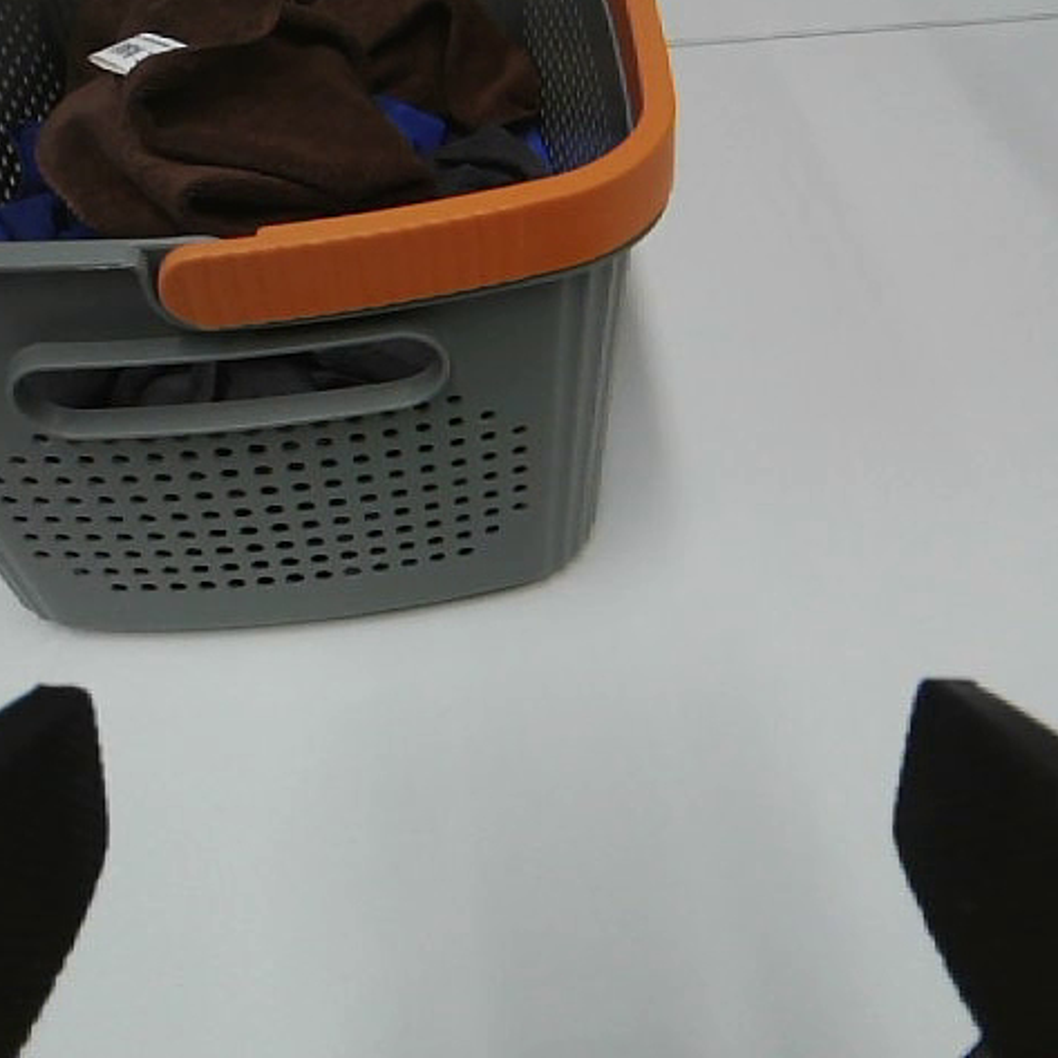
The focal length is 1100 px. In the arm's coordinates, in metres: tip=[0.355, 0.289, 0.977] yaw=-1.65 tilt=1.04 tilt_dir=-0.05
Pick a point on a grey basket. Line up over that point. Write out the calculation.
Grey basket: pixel (282, 499)
Spot straight below the gripper: below the picture
Error right in the picture ≈ -0.075 m
Error up in the picture ≈ 0.166 m
Picture right, in the arm's axes = (cos(yaw), sin(yaw)) = (cos(-1.65), sin(-1.65)) = (-0.079, -0.997)
Picture up, in the arm's axes = (-sin(yaw), cos(yaw)) = (0.997, -0.079)
Move = error right · picture right + error up · picture up = -0.075 · (-0.079, -0.997) + 0.166 · (0.997, -0.079) = (0.171, 0.062) m
New position = tip + move = (0.355, 0.289) + (0.171, 0.062) = (0.526, 0.351) m
Length of the move = √(0.171² + 0.062²) = 0.182 m
Lined up before the move (within 0.02 m)? 0.182 ≥ 0.02, so no
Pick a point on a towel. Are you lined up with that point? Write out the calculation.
Towel: pixel (274, 115)
Spot straight below the gripper: below the picture
Error right in the picture ≈ -0.090 m
Error up in the picture ≈ 0.319 m
Picture right, in the arm's axes = (cos(yaw), sin(yaw)) = (cos(-1.65), sin(-1.65)) = (-0.079, -0.997)
Picture up, in the arm's axes = (-sin(yaw), cos(yaw)) = (0.997, -0.079)
Move = error right · picture right + error up · picture up = -0.090 · (-0.079, -0.997) + 0.319 · (0.997, -0.079) = (0.325, 0.065) m
New position = tip + move = (0.355, 0.289) + (0.325, 0.065) = (0.680, 0.354) m
Length of the move = √(0.325² + 0.065²) = 0.331 m
Lined up (within 0.02 m)? 0.331 ≥ 0.02, so no
